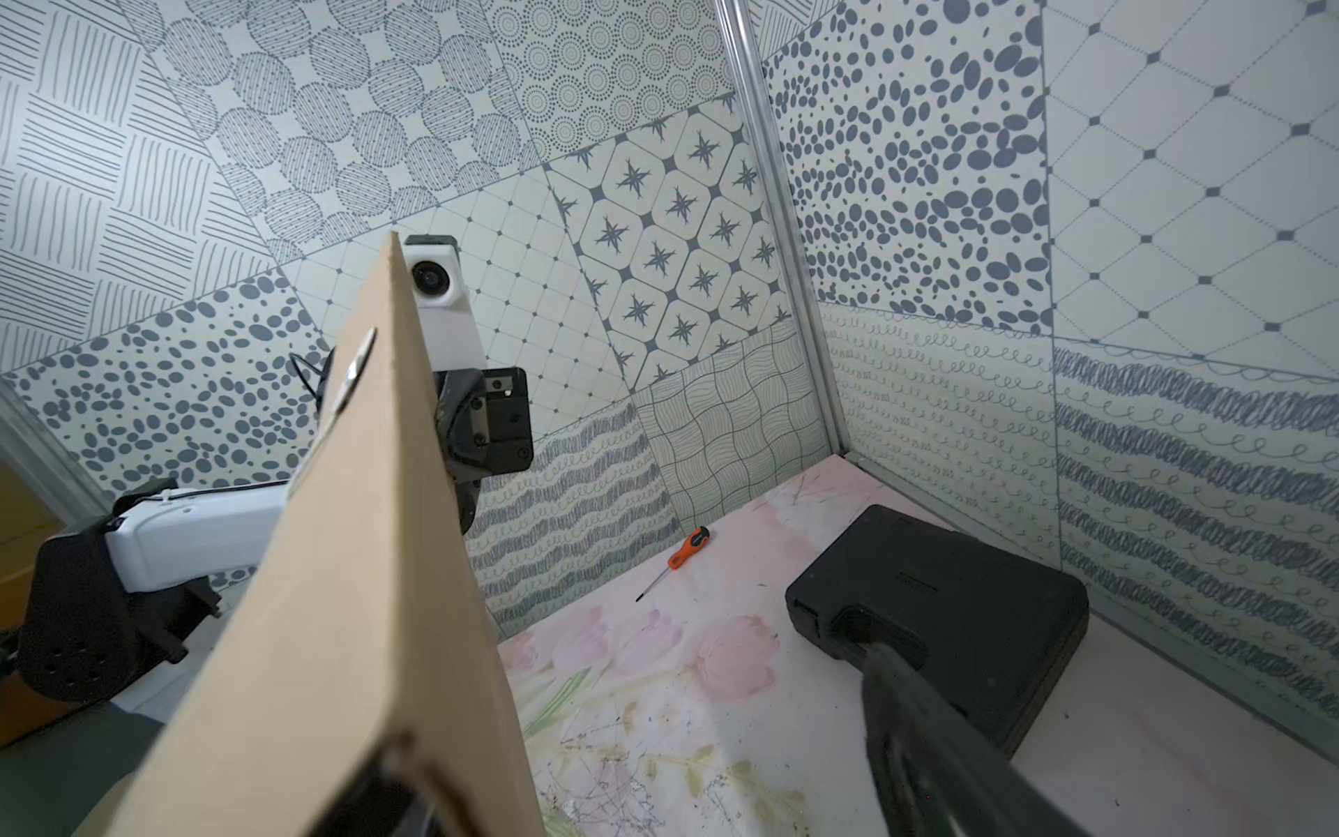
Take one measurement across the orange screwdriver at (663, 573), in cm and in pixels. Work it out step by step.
Physical size ≈ 15.4 cm
Endpoints: (636, 601), (707, 530)
Size in the image = √((707 - 636)² + (601 - 530)²) = 100 px
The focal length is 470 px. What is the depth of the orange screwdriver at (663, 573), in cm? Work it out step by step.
Distance from the camera = focal length × physical size / size in the image = 470 × 15.4 / 100 = 72.4 cm
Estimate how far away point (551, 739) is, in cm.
58.3
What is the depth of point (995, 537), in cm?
61.0
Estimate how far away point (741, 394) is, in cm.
82.9
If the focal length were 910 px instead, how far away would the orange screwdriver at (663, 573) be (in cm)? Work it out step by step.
Distance from the camera = focal length × physical size / size in the image = 910 × 15.4 / 100 = 140.1 cm
